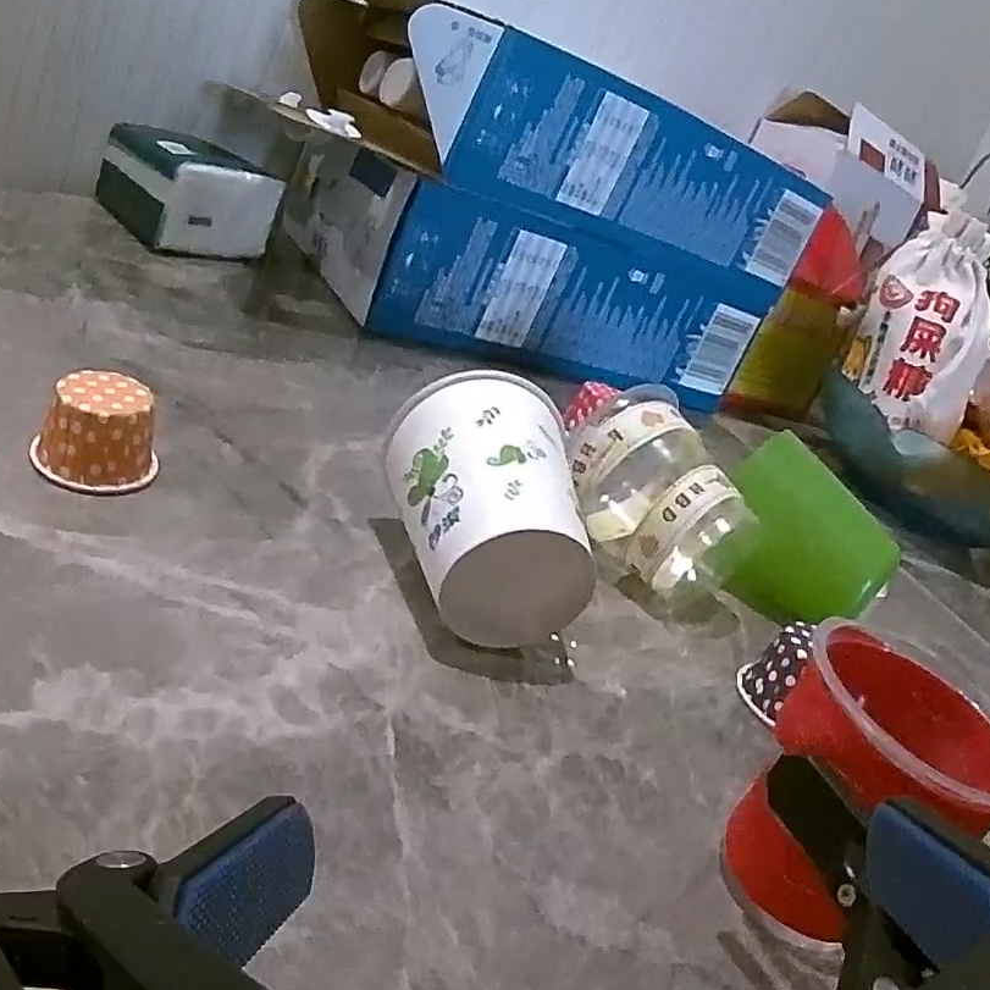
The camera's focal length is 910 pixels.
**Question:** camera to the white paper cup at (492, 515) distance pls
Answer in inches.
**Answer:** about 11 inches

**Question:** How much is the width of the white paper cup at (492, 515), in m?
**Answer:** about 0.06 meters

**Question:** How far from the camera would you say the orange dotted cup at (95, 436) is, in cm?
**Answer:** about 27 centimeters

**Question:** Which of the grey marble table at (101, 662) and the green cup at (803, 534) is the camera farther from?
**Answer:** the green cup

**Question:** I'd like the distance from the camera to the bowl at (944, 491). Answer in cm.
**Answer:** about 64 centimeters

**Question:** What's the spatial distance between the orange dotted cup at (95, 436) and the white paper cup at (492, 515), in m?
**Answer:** about 0.14 meters

